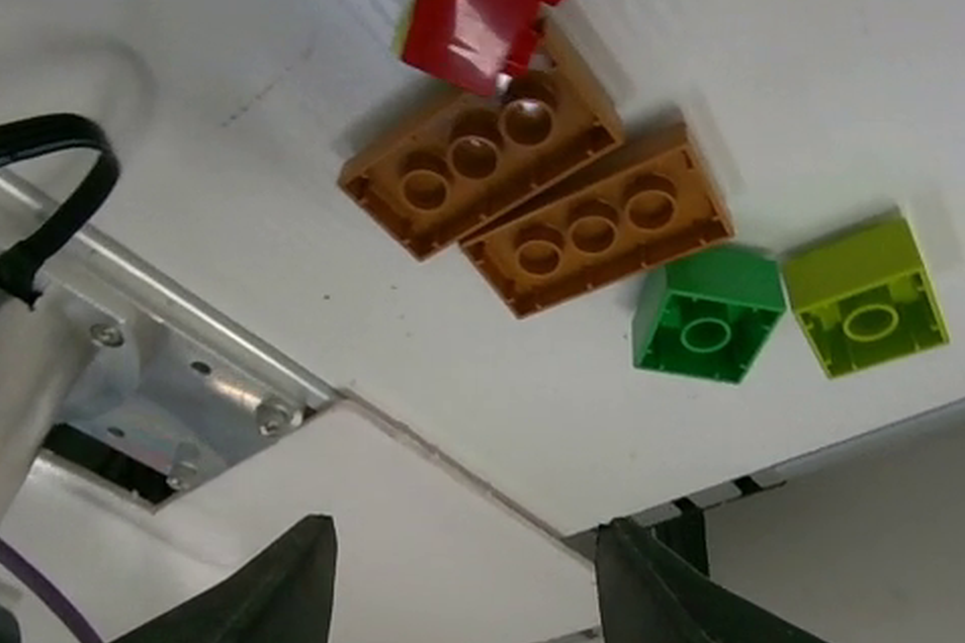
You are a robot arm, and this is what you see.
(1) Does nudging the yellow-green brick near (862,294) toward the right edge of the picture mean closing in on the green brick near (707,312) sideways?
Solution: No.
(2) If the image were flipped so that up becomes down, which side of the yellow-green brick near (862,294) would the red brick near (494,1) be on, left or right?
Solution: Left.
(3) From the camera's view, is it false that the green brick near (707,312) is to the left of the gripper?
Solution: Yes.
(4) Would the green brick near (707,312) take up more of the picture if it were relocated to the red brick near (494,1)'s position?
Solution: Yes.
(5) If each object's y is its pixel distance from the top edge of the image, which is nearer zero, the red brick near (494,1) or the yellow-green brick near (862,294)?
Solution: The red brick.
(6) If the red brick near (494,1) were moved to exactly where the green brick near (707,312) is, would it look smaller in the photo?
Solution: Yes.
